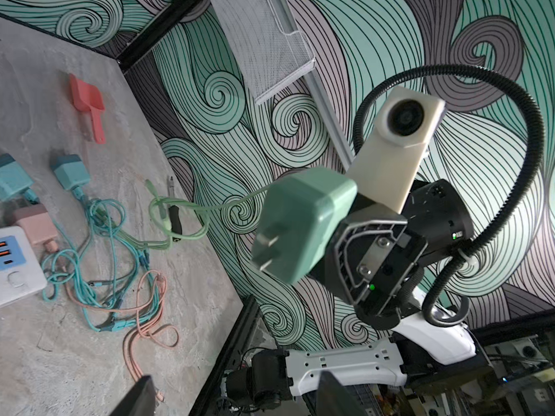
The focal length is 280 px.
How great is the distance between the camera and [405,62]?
684mm

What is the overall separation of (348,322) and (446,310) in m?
0.485

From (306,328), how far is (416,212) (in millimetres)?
682

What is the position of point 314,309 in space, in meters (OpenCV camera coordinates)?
(0.102, 0.284, 0.846)

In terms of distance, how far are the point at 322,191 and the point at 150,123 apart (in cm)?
81.6

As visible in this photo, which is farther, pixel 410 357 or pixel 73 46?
pixel 73 46

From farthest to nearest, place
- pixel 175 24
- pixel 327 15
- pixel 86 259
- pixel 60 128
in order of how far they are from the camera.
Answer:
pixel 175 24, pixel 327 15, pixel 60 128, pixel 86 259

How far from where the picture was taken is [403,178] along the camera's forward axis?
0.213 metres

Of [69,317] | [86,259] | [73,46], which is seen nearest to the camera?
[69,317]

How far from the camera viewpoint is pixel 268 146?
2.514ft

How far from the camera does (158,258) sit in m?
0.538

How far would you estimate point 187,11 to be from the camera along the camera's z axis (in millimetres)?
711

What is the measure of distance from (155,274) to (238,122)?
0.438 m

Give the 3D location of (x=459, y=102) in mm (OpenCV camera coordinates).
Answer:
(385, -209, 686)

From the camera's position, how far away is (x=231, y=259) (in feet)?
2.781

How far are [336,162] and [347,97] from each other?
0.144 meters

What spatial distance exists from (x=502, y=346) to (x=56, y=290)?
0.949 metres

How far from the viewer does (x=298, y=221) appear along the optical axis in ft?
0.386

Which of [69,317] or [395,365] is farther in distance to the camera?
[395,365]

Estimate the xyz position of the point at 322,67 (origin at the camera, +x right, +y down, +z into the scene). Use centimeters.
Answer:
(10.0, -30.9, 70.8)

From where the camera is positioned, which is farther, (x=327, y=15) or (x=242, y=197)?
(x=242, y=197)

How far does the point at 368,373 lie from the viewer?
48.1 cm

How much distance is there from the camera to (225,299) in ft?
2.314
